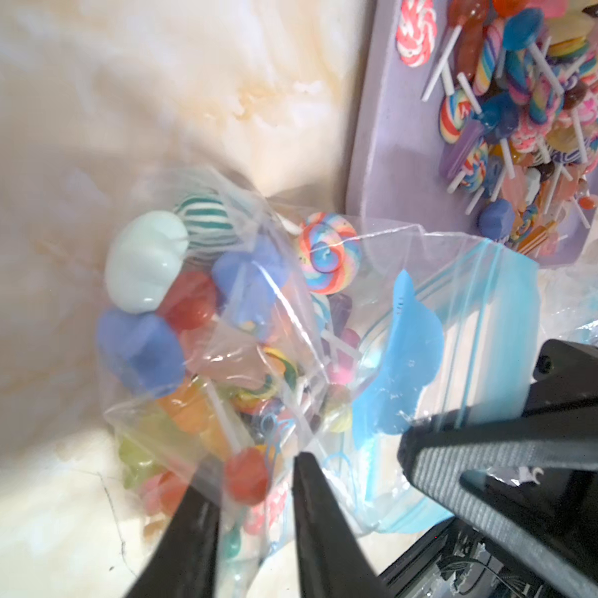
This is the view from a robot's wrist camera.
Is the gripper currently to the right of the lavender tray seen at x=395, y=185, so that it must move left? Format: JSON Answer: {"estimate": false}
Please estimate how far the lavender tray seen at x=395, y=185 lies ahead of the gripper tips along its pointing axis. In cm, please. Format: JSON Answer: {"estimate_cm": 9.5}
